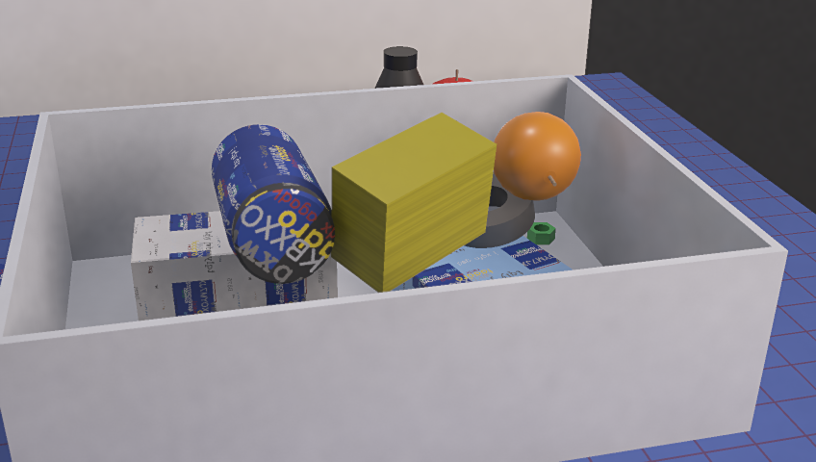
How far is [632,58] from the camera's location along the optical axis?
3691 mm

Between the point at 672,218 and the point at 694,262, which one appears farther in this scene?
the point at 672,218

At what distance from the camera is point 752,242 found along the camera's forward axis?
0.549 metres

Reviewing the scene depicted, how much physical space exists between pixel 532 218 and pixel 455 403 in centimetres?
22.9

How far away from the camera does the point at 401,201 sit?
0.521m

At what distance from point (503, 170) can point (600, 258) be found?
12.4 cm

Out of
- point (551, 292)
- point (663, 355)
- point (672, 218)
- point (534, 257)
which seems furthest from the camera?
point (534, 257)

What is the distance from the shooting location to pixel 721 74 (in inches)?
139.02

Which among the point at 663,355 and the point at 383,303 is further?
the point at 663,355

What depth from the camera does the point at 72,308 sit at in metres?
0.688

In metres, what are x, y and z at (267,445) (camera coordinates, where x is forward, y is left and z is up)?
(0.502, 0.071, -0.108)

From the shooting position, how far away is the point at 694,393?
557mm

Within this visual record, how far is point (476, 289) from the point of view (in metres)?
0.490

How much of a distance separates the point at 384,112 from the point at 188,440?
0.341 metres

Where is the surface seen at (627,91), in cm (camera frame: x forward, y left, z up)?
(111.1, -24.6, 15.6)

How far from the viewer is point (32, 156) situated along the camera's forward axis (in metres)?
0.628

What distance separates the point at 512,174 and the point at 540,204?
0.509 ft
